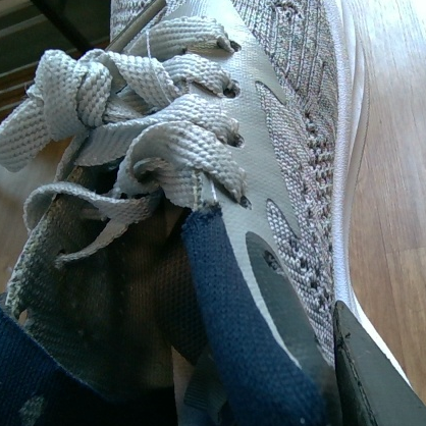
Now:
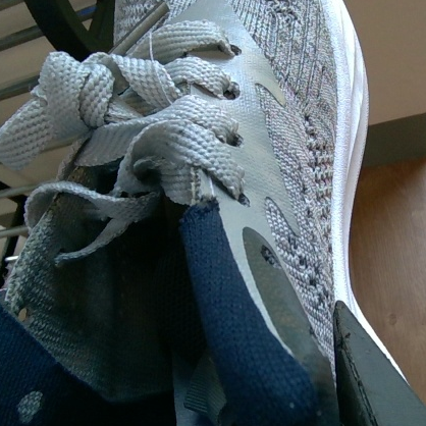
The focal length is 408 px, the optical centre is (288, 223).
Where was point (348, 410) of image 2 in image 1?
on the gripper
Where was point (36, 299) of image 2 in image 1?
on the gripper
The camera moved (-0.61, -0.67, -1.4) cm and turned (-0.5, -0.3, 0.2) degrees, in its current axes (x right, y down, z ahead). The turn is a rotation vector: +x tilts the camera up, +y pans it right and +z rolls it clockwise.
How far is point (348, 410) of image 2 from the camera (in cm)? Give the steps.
In image 1: it moves with the camera, so can't triangulate
Depth ≈ 7.5 cm
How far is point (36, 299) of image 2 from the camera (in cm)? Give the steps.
In image 1: it moves with the camera, so can't triangulate
Depth ≈ 8.2 cm
